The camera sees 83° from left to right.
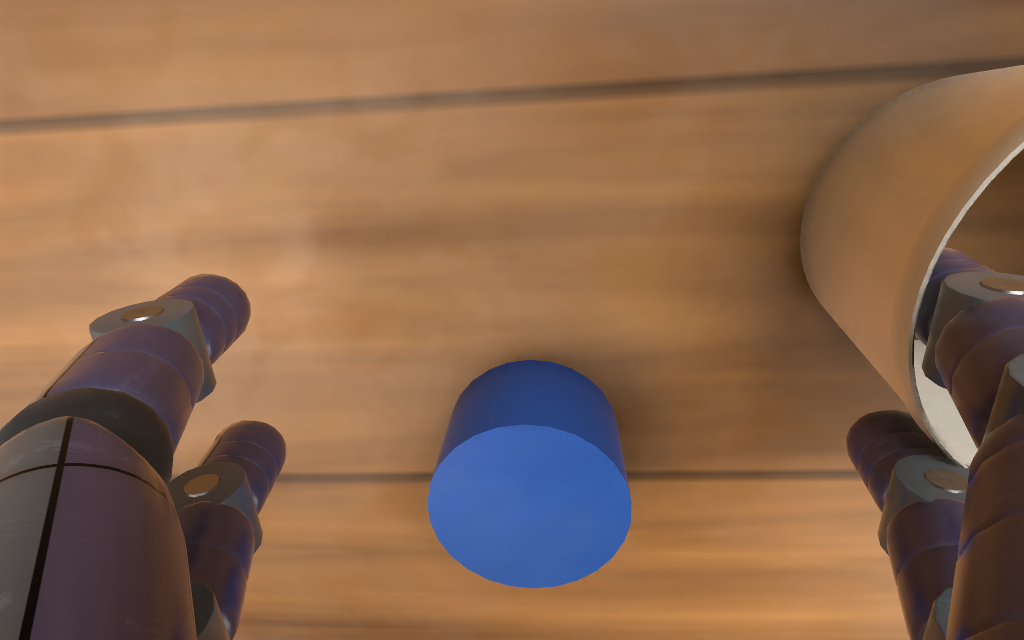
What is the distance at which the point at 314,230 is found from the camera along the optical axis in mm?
194

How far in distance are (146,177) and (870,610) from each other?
32.4 centimetres

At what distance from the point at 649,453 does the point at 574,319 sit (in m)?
0.062

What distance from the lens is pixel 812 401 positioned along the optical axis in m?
0.206

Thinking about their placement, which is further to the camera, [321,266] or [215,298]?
[321,266]

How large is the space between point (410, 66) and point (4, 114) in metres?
0.135

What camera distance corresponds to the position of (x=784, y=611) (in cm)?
24.5

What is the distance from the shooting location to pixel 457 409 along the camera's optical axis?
0.665 ft

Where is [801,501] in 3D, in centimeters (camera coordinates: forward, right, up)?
(22.3, 11.2, -7.0)

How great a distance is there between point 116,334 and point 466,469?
100mm

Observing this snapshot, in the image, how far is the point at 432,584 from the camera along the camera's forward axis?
25.2 cm

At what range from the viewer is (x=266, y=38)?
0.565 ft

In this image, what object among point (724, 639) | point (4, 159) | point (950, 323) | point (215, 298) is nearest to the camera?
point (950, 323)

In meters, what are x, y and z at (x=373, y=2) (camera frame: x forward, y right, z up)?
(0.167, -0.040, 0.092)

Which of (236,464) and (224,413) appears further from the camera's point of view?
(224,413)

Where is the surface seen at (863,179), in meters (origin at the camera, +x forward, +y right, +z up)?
(0.148, 0.090, 0.036)

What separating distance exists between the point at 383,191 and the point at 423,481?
0.116 metres

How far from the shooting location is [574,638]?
0.259 meters

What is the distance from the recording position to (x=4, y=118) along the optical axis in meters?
0.187

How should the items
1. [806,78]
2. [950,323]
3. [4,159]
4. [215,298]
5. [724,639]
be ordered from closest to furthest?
[950,323] → [215,298] → [806,78] → [4,159] → [724,639]

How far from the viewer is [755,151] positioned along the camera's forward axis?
17.5cm

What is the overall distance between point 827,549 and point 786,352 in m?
0.092

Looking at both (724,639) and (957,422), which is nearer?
(957,422)
